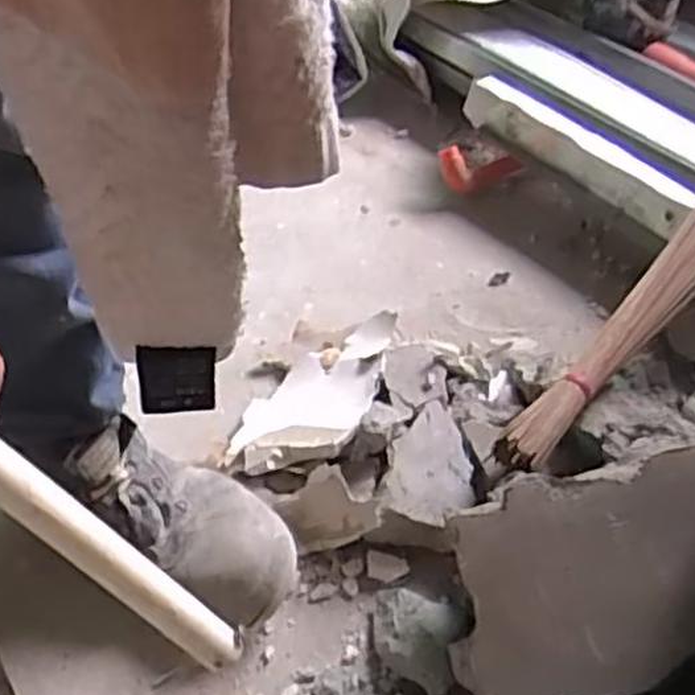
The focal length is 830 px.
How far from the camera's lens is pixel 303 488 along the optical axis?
29.45 inches

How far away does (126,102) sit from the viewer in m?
0.19

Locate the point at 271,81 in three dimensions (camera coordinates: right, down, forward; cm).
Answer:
(-1.8, -6.2, 20.2)

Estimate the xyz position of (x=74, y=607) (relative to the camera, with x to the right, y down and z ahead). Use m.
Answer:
(-0.235, 0.225, 0.695)

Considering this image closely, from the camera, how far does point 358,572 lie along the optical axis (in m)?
0.71

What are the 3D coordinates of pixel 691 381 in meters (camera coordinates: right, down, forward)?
(0.366, 0.040, 0.897)

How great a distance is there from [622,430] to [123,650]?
47.9cm

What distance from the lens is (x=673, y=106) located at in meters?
1.08

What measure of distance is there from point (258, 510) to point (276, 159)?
515 mm

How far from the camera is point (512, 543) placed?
1.993 feet

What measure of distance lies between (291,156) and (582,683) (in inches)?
18.68

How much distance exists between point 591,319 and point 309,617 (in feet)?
1.63

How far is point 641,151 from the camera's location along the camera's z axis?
3.476ft

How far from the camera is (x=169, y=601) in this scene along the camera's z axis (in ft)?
1.48

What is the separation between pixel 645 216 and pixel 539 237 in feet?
0.51

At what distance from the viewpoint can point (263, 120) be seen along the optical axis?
0.21 meters

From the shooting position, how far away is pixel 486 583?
0.60 m
